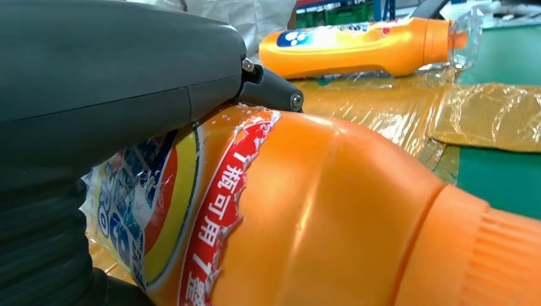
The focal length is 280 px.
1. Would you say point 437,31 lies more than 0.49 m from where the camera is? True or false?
False
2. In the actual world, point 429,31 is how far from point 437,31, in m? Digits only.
0.008
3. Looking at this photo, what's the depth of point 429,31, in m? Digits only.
0.308
